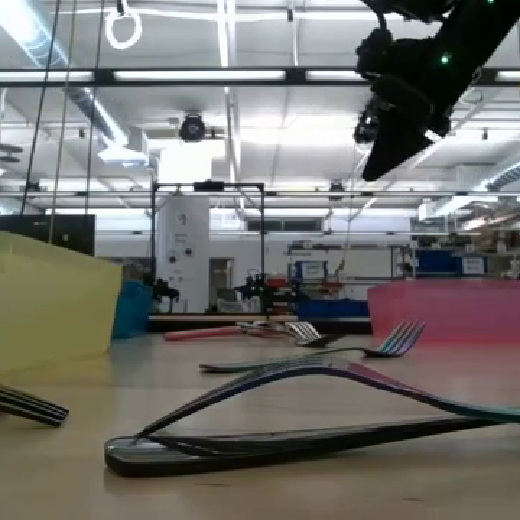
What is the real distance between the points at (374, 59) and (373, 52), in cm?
0.7
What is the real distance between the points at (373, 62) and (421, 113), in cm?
9.8
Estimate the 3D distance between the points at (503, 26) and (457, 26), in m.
0.040
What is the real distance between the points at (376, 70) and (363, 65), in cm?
1.5
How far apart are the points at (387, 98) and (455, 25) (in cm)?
10.8
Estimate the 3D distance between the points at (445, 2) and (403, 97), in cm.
12.7
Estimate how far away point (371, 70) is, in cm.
48.4
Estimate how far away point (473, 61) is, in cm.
44.1
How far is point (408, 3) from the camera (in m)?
0.464
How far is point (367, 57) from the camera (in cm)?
46.6
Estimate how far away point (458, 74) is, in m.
0.449
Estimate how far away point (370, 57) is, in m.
0.465
